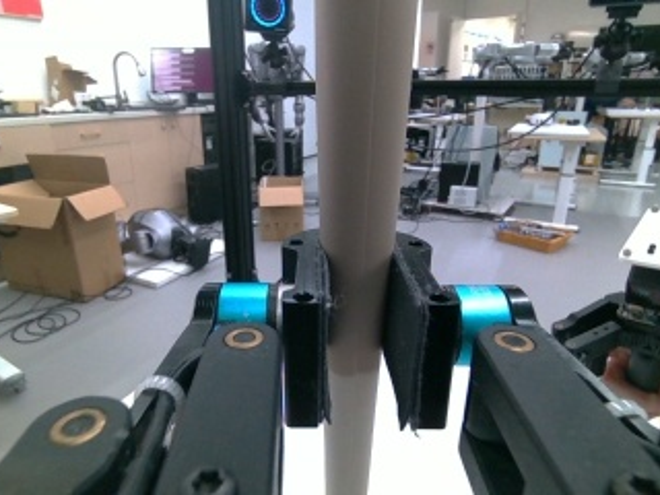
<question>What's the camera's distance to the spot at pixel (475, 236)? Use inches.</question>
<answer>119.3</answer>
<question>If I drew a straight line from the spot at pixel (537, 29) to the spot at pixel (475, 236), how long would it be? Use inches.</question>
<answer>125.1</answer>
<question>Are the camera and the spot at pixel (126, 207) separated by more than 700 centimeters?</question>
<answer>No</answer>
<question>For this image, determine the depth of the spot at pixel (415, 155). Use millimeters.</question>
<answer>5427</answer>
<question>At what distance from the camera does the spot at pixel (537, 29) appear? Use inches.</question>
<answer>192.0</answer>
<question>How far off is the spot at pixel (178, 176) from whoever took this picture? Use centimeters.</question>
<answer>327.1</answer>
